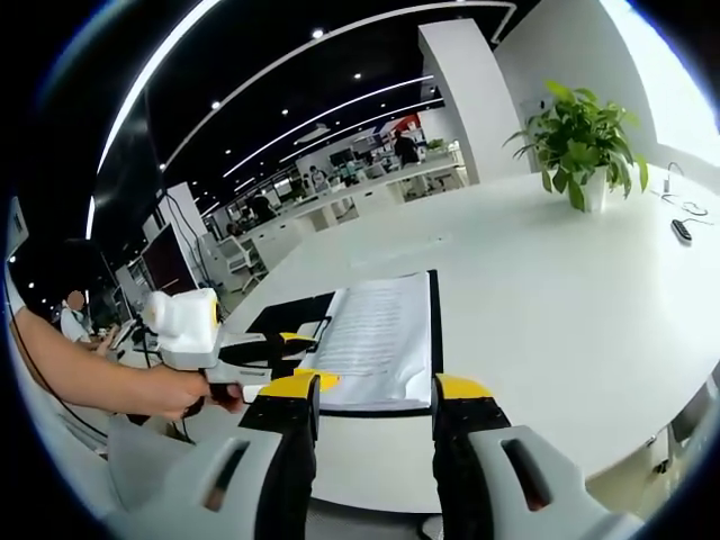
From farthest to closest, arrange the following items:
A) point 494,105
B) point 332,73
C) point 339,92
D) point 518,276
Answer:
point 339,92 → point 332,73 → point 494,105 → point 518,276

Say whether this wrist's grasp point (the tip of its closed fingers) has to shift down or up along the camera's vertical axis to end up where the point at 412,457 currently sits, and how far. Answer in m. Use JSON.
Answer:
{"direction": "down", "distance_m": 0.122}

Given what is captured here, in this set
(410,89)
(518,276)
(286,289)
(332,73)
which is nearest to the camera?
(518,276)

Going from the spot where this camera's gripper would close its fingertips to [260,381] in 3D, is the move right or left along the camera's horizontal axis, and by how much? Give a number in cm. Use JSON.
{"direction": "left", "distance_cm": 10.7}

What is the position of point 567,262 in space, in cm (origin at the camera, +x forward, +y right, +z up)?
(32.7, 36.5, 2.3)

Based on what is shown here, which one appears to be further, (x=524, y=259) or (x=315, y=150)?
(x=315, y=150)

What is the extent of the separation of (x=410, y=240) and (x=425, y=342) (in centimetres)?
43.1

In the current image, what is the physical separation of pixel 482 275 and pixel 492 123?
8.703ft

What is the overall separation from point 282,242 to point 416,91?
5709 mm

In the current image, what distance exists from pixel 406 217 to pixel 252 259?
9.438 feet

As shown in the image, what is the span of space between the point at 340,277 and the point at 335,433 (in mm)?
442

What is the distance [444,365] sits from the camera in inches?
10.89

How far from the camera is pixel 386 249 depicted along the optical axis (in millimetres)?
692

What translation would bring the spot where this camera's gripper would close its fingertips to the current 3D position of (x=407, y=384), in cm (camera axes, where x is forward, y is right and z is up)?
(12.9, 4.0, -6.6)

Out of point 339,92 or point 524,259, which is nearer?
point 524,259

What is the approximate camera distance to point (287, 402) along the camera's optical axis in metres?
0.08

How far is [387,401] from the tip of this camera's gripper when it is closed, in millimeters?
146

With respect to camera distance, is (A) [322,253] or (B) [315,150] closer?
(A) [322,253]

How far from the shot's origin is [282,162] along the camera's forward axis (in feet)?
17.88

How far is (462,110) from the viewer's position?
2045 millimetres

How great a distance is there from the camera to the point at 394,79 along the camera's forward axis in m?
3.81

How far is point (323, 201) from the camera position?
291.3cm

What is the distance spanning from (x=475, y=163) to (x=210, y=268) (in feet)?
13.40

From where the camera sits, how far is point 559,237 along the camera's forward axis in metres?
0.40

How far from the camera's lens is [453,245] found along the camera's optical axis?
21.83 inches

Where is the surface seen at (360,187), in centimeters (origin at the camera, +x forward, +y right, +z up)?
(283.0, -11.7, 109.7)

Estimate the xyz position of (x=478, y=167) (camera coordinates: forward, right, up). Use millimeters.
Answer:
(2346, 1259, 1252)
